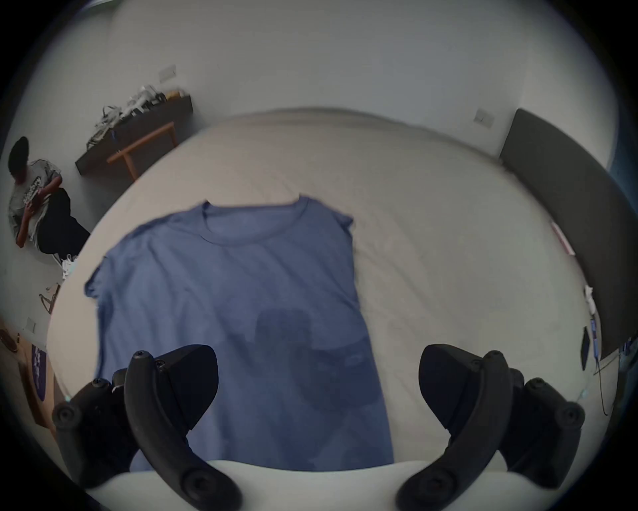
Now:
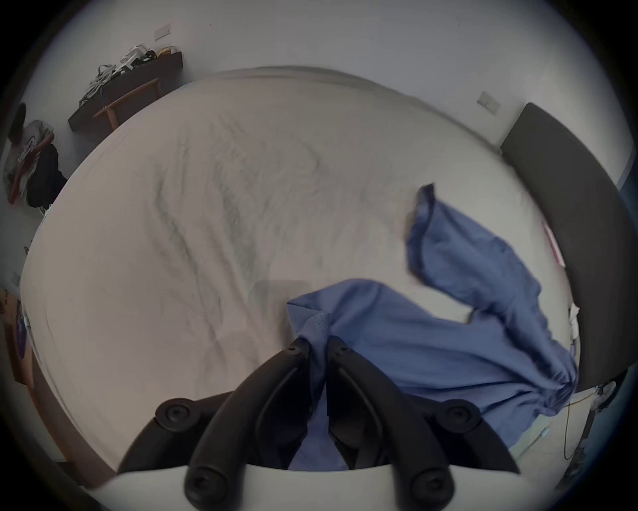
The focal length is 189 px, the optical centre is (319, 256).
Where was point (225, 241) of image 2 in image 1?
[393, 312]
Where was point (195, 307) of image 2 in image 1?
[393, 371]
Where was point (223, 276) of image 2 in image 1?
[405, 341]
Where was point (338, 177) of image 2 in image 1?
[435, 239]
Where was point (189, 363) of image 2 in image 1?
[399, 412]
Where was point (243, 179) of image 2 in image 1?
[373, 251]
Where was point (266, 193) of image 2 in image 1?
[400, 264]
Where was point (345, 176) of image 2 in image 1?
[438, 237]
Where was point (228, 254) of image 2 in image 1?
[400, 322]
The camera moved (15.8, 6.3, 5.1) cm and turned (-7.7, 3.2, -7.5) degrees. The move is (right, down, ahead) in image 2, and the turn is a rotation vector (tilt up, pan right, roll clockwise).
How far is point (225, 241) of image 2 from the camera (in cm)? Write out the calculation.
Same point in image 1: (393, 312)
Lens distortion: too large to triangulate
Depth ≈ 16.7 cm
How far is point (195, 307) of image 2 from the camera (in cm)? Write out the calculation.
Same point in image 1: (393, 371)
Lens distortion: too large to triangulate
Depth ≈ 13.4 cm
